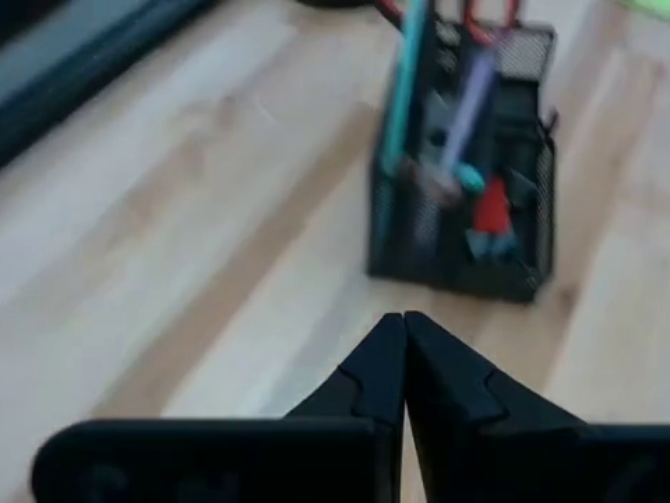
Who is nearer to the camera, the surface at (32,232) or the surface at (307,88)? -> The nearer one is the surface at (32,232).
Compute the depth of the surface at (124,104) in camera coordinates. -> The camera is 37.9 cm from the surface at (124,104).
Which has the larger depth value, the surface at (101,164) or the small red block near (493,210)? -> I think the surface at (101,164).
